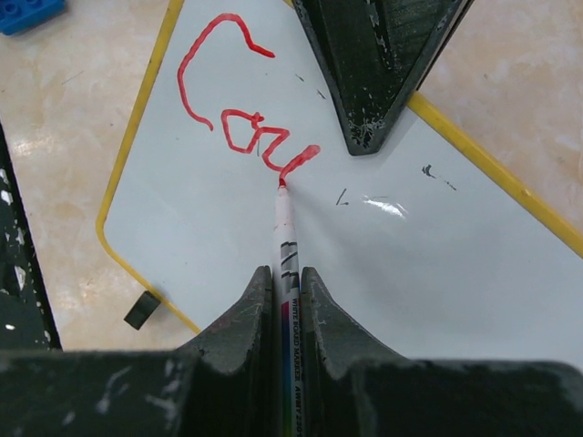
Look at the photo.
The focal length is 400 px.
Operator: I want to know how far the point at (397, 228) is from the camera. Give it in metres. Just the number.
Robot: 0.165
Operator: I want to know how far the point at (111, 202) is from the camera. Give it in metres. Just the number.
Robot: 0.257
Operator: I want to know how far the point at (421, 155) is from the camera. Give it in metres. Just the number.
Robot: 0.149
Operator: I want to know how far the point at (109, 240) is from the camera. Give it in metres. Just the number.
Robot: 0.275
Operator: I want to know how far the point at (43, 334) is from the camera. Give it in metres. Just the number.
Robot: 0.289
